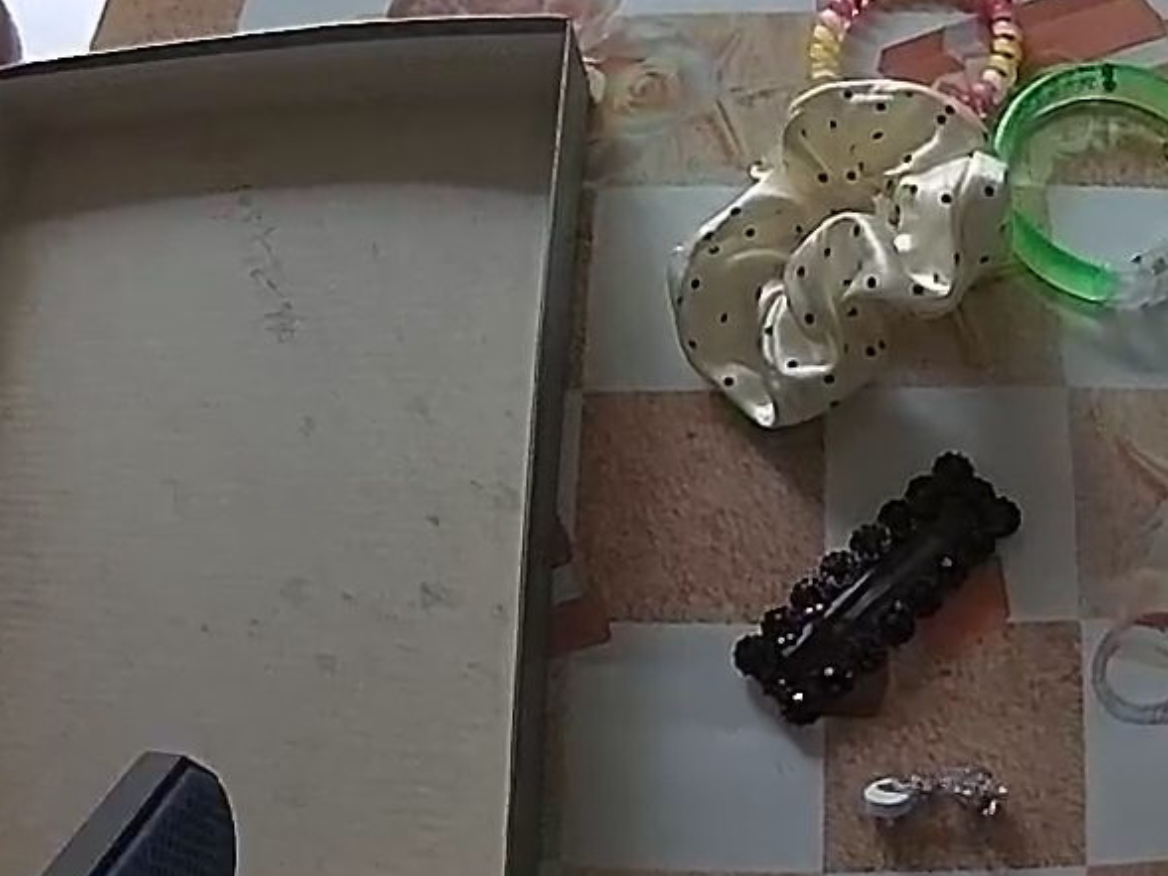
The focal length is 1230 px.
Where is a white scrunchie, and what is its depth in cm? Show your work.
Pixel: (875, 217)
Edge pixels: (712, 382), (962, 108)
Apparent span = sqrt((962 - 712)**2 + (382 - 108)**2) = 371 px
Physical span ~ 9.9 cm
Depth = focal length * physical span / apparent span = 1230 * 9.9 / 371 = 32.8 cm
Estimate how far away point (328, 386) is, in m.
0.337
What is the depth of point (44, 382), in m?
0.343
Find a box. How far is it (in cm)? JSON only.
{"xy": [211, 477], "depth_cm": 32.9}
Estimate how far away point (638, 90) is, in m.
0.370
